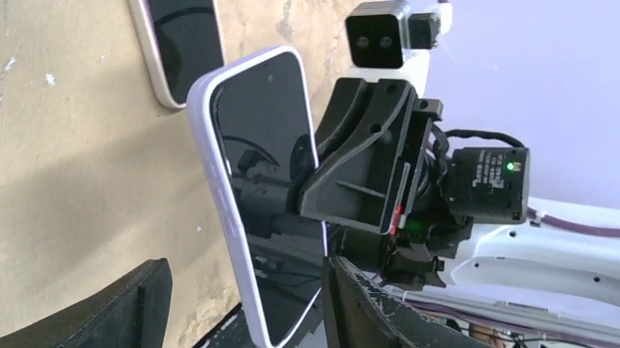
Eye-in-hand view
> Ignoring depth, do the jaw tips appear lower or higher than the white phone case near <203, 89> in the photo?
lower
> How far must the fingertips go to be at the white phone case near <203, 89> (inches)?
roughly 2.8 inches
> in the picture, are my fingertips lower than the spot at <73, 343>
no
